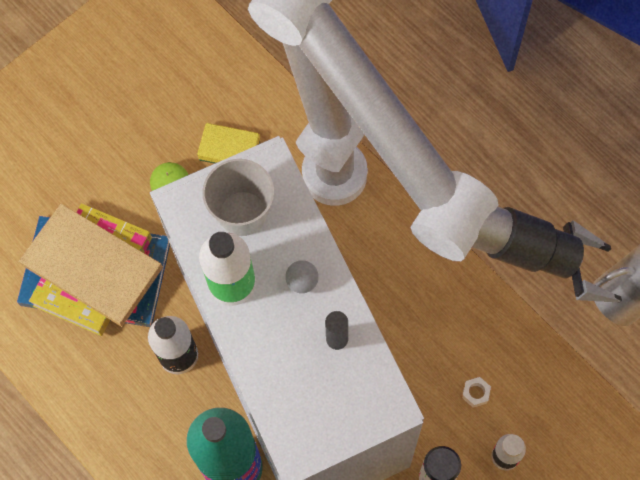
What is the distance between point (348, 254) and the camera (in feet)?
6.719

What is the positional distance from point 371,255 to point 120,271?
15.60 inches

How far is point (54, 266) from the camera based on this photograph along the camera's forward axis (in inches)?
77.69

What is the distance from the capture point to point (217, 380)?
1.984m

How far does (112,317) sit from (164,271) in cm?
13.7

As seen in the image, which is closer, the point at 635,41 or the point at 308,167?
the point at 308,167

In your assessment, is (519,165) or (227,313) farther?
(519,165)

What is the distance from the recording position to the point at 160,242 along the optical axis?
203.6 cm

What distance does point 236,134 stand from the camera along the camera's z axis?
2092 mm

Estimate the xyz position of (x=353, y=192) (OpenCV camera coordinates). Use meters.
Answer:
(0.053, -0.076, 2.048)

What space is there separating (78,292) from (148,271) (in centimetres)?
11.1

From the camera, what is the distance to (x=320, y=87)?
175.3cm

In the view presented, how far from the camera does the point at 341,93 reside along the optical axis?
5.290 ft

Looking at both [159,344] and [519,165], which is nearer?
[159,344]

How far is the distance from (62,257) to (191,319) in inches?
8.72

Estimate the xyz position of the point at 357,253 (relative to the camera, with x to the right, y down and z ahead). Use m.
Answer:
(0.060, 0.022, 2.048)

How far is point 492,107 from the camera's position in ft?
9.174
